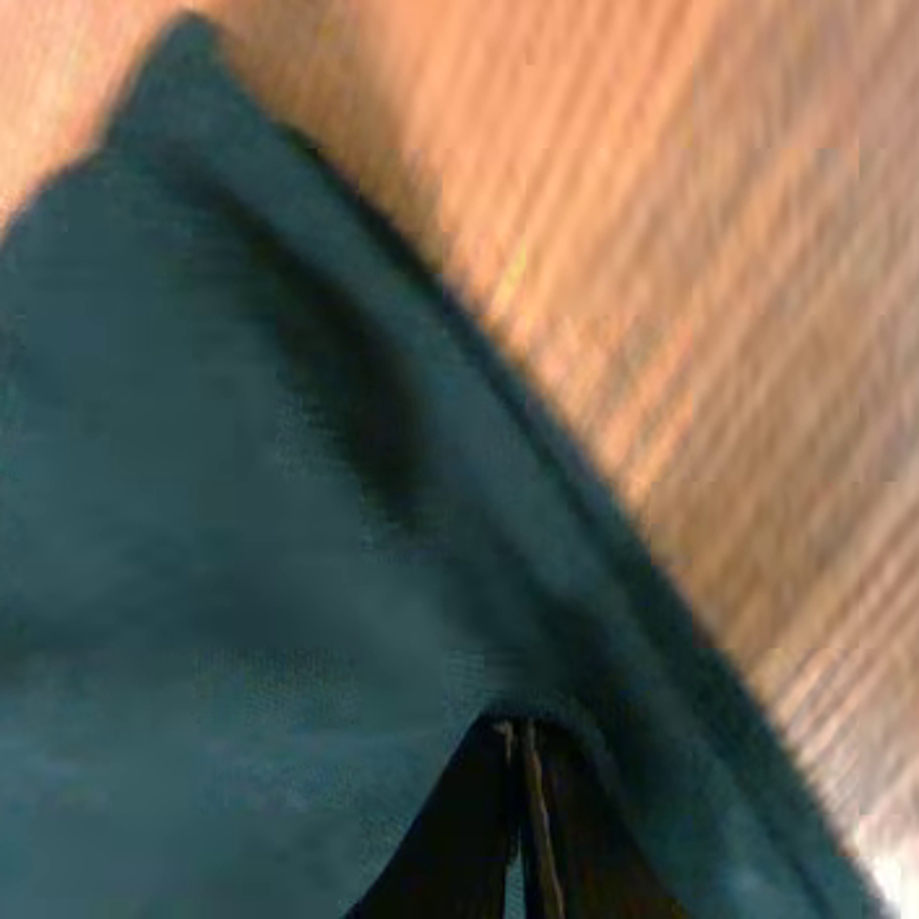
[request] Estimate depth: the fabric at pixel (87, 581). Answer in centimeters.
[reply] around 12.2 cm
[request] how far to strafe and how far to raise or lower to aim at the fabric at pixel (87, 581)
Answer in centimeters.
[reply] 6.3 cm left, 0.3 cm up
